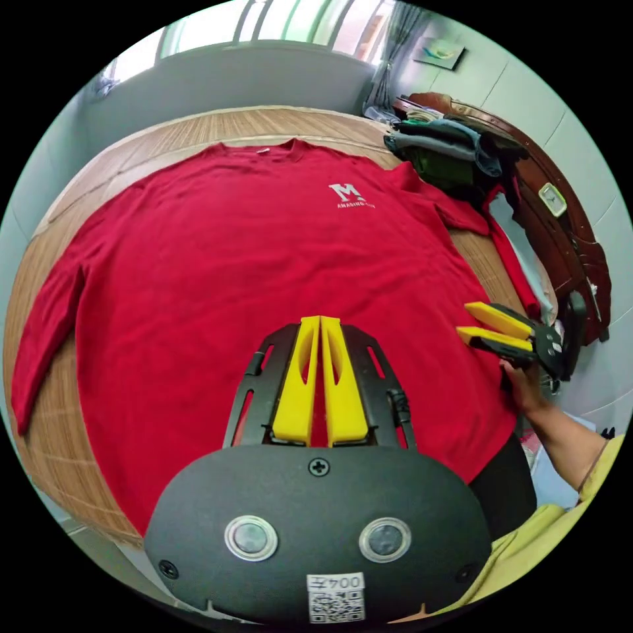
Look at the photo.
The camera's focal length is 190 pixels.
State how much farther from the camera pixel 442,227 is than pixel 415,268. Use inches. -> 1.9
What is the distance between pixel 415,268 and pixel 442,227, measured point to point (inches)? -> 6.5
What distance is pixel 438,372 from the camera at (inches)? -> 7.6
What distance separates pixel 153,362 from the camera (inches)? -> 5.2
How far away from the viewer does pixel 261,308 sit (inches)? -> 7.0
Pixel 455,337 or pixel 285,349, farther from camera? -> pixel 455,337
